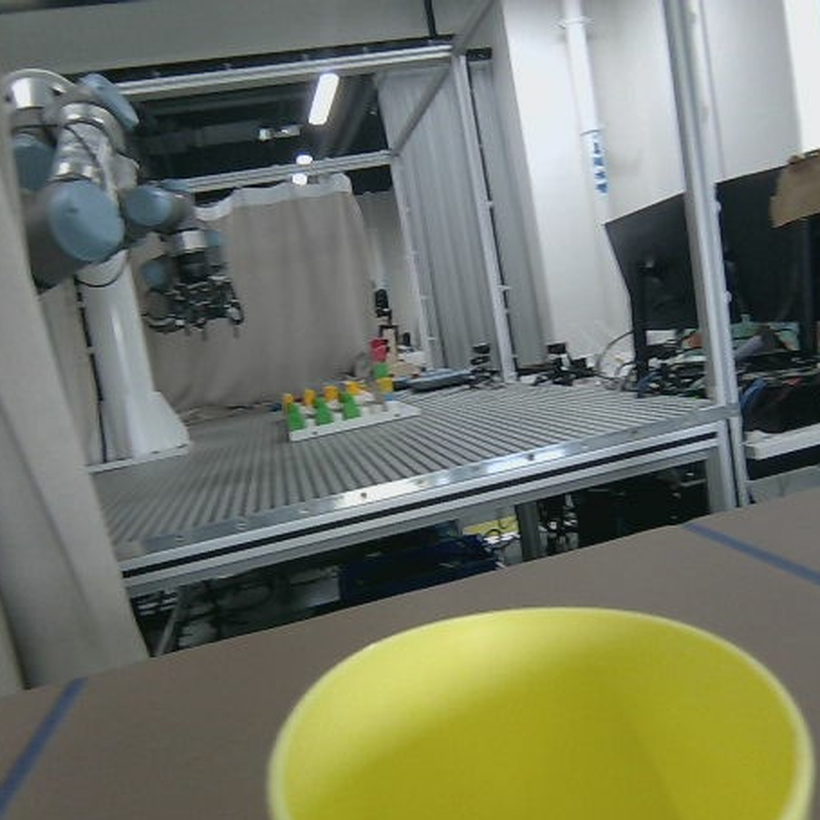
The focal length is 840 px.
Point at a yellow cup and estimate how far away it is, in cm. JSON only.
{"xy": [528, 736], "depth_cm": 15.9}
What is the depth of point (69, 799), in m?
0.36
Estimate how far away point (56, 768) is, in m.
0.40
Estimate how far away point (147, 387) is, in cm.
213.9
